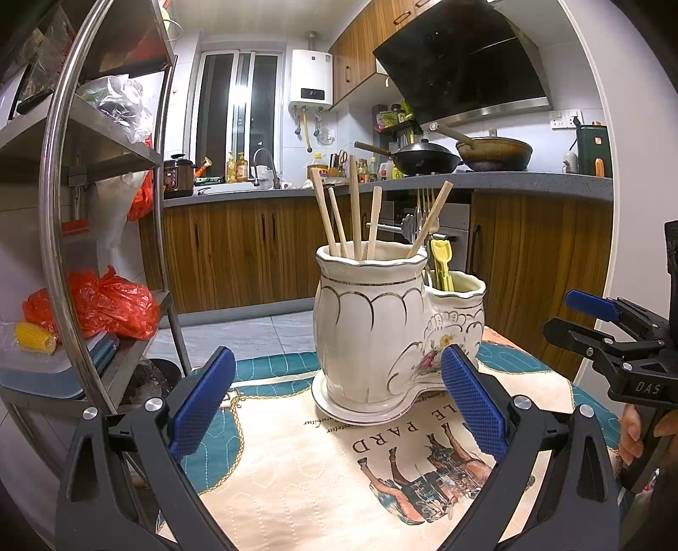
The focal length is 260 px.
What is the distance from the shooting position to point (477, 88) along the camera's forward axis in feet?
2.83

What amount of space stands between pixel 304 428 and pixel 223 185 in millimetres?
1980

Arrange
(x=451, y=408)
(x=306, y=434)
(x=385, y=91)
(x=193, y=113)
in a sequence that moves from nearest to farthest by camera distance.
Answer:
(x=306, y=434) < (x=451, y=408) < (x=385, y=91) < (x=193, y=113)

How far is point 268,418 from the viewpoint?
212 millimetres

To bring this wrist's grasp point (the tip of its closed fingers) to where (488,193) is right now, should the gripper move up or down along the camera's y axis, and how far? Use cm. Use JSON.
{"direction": "up", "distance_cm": 25.5}

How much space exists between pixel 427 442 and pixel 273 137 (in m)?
2.30

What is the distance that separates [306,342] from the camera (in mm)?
1352

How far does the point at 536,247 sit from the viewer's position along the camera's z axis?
0.46 meters

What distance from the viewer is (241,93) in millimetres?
1734

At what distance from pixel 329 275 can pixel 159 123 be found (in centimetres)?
81.6

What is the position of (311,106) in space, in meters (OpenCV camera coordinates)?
(-0.197, -1.393, 1.793)

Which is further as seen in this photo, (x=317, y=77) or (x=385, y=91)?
(x=317, y=77)

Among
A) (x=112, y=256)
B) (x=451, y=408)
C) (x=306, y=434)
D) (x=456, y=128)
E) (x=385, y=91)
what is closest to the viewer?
(x=306, y=434)

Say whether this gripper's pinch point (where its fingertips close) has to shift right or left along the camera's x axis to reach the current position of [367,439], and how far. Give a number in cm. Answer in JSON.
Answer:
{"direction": "right", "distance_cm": 2.8}

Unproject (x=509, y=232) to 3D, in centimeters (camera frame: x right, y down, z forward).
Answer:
(42.7, -11.3, 53.5)

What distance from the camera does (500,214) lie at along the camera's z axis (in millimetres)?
550

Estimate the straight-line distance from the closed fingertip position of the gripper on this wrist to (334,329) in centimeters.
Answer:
5.1

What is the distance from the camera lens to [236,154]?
1.88 meters

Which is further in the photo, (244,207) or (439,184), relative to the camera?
(244,207)

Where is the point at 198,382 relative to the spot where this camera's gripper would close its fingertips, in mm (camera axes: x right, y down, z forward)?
(-47, 1, -55)

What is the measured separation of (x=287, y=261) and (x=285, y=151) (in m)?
0.99

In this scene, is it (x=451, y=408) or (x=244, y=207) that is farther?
(x=244, y=207)

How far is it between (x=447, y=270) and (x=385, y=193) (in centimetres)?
84.5

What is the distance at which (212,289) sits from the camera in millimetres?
1456

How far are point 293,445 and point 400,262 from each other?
17.1 centimetres

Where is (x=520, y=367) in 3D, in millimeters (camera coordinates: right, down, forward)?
(240, 117, 263)

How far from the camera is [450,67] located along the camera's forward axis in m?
0.87
